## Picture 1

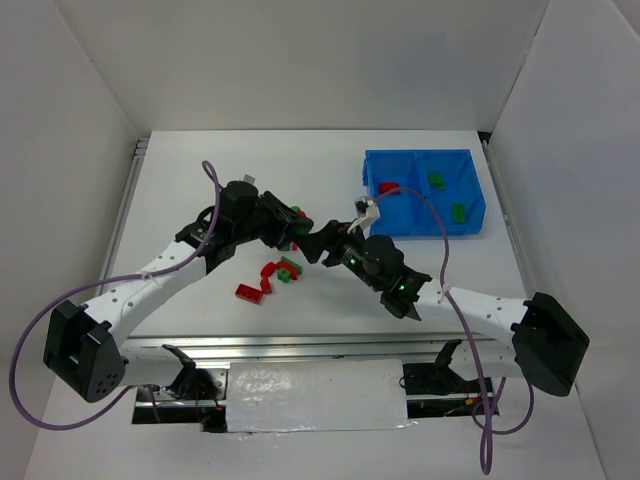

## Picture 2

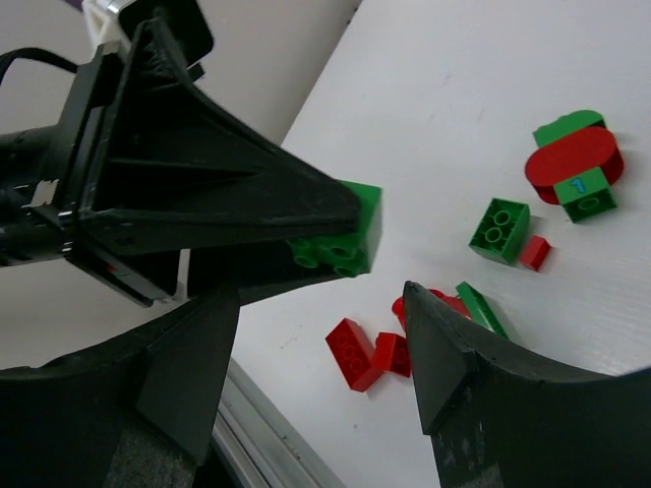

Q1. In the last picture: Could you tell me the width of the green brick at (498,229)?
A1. About 3.7 cm

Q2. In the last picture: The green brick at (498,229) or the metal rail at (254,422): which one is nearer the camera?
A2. The green brick

